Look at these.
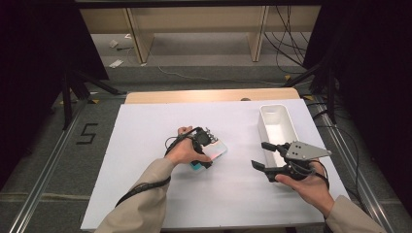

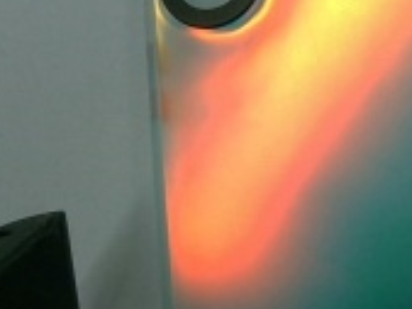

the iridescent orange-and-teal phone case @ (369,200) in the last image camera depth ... 8.5 cm.
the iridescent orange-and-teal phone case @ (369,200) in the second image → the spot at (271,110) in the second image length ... 2.3 cm.
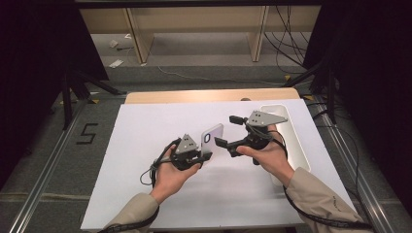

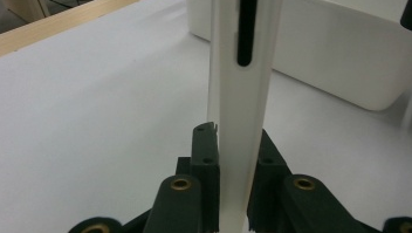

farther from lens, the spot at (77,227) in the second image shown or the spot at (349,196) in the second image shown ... The spot at (77,227) in the second image shown.
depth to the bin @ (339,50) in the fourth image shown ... 25.1 cm.
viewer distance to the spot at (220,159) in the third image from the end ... 9.3 cm.
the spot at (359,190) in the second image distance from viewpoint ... 8.6 cm.
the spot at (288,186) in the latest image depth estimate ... 7.1 cm.
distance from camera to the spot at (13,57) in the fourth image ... 30.7 cm.
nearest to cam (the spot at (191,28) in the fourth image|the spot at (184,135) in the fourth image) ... The spot at (184,135) in the fourth image.
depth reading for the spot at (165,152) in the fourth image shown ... 22.6 cm.
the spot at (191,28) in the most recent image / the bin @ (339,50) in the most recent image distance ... 19.0 cm.
